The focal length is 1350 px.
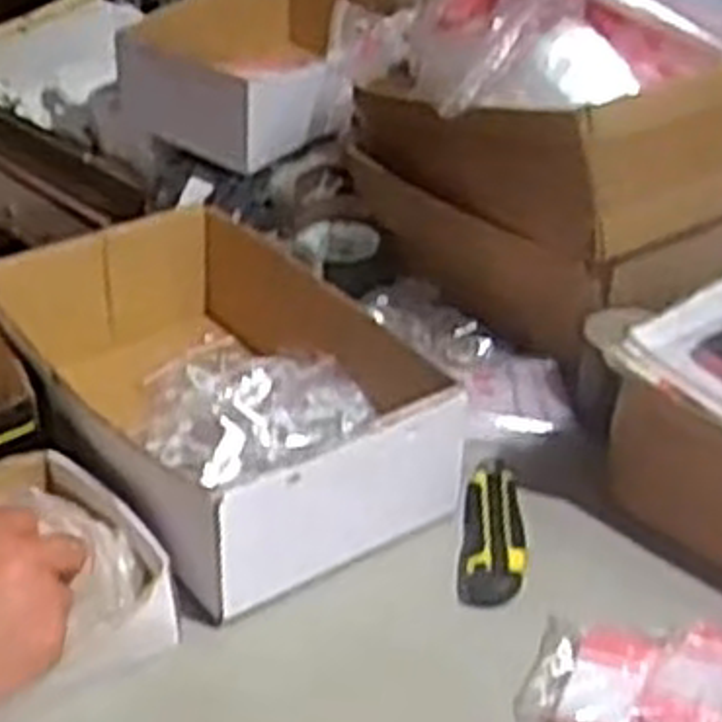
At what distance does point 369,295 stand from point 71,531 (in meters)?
0.465

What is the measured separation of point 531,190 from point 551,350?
129 mm

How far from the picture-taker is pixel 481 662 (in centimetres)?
83.8

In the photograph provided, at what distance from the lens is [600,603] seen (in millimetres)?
867

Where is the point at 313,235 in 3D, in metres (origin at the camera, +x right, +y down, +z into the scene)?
(-0.045, -0.117, 1.257)

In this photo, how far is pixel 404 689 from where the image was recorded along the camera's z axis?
2.649 ft

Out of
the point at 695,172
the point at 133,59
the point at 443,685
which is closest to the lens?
the point at 443,685

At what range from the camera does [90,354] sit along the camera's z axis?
3.507ft

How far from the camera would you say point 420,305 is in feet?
3.860

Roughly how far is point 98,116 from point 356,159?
1.237 feet

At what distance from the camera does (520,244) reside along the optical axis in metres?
1.108

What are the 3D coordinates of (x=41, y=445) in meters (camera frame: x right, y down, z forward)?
(-0.217, 0.058, 0.907)

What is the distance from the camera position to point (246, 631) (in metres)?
0.855

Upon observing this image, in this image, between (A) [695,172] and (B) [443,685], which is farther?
(A) [695,172]

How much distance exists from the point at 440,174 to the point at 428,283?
9.6 cm

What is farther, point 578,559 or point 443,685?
point 578,559

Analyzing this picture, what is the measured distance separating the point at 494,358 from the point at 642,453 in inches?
9.54

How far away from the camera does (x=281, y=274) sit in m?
1.101

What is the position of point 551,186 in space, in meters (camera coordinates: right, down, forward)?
(0.147, -0.136, 1.060)

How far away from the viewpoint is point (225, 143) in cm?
132.7

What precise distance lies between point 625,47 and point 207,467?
1.640 ft

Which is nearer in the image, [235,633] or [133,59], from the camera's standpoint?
[235,633]

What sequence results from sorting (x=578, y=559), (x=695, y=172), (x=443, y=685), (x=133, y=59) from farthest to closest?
(x=133, y=59) > (x=695, y=172) > (x=578, y=559) > (x=443, y=685)
